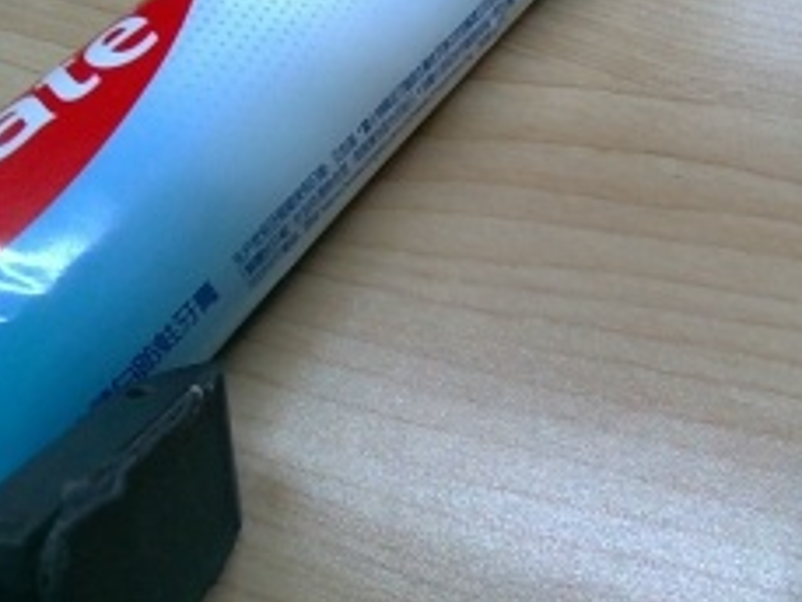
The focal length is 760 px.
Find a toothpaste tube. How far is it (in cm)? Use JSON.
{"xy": [57, 274], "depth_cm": 8.3}
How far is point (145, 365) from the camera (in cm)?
8.7
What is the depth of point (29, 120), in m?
0.090
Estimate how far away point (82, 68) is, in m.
0.096
